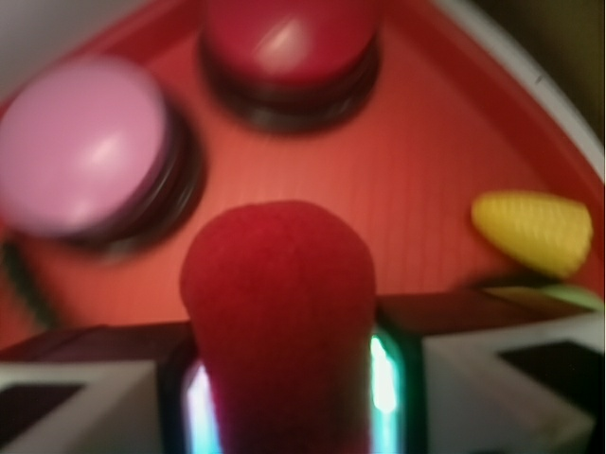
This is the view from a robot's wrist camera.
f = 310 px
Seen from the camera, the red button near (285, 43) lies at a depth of 4.7 inches.
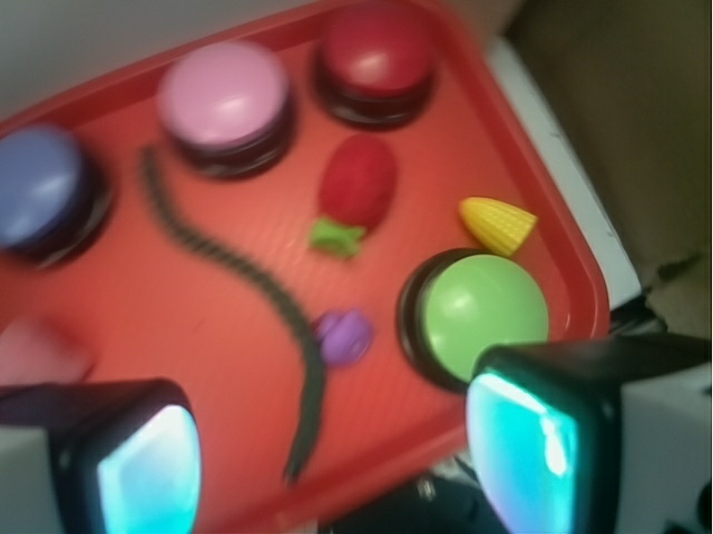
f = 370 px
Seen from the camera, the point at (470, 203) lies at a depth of 9.0 inches.
